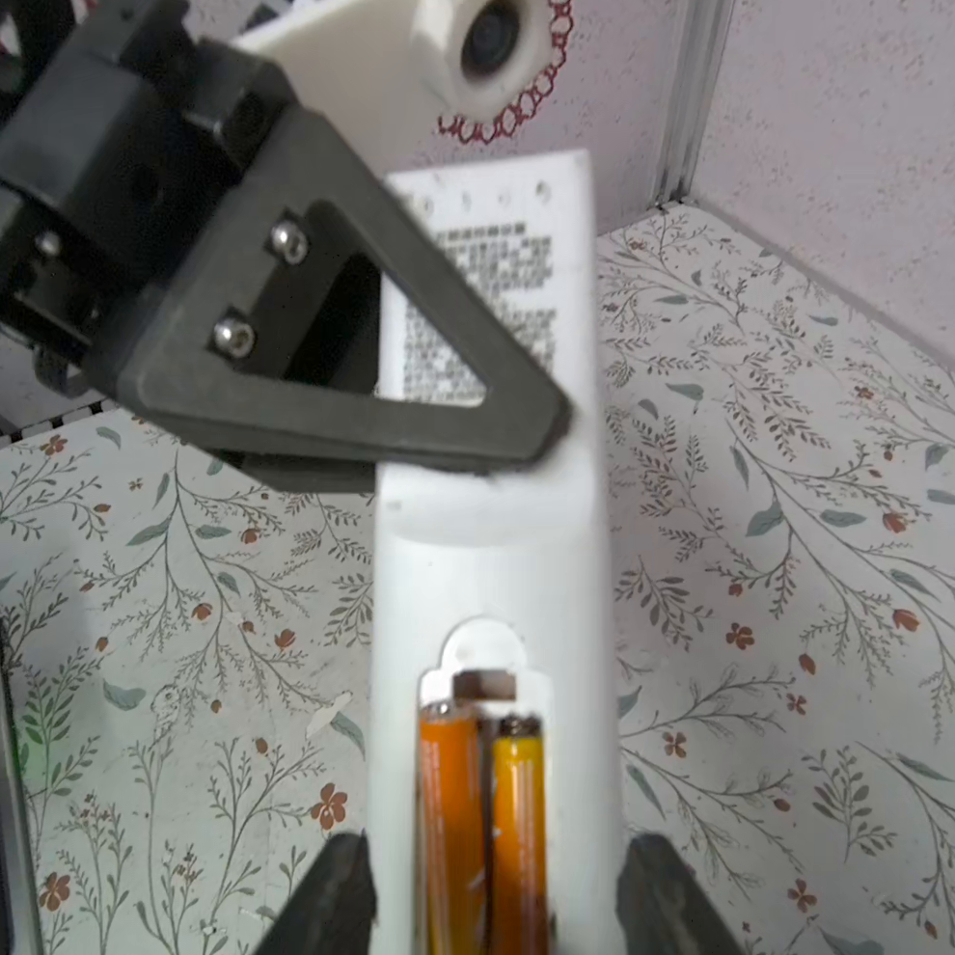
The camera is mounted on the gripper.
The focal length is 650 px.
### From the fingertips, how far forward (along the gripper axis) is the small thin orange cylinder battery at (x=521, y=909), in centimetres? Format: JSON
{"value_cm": 0.8}

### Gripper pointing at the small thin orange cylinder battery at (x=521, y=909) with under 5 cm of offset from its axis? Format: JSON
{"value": true}

